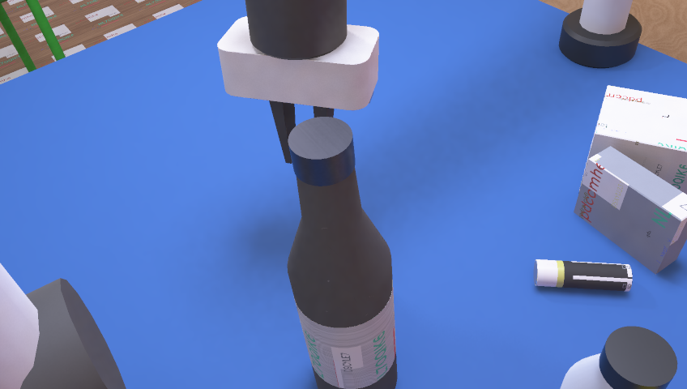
**Question:** Please report the distance between the lens and the battery at x=582, y=275. Measure in inches. Leave out the unit.
**Answer:** 18.1

**Question:** From where this photo was taken, how far away is pixel x=217, y=32, in inches? Leave out the unit.
**Answer:** 31.6

**Question:** Distance of the bottle at x=339, y=265 from the lens, in inches? Leave out the unit.
**Answer:** 12.2

**Question:** Tell me if pixel x=308, y=177 is farther away than the box at x=633, y=208. Write 1 for yes and 0 for no.
**Answer:** 0

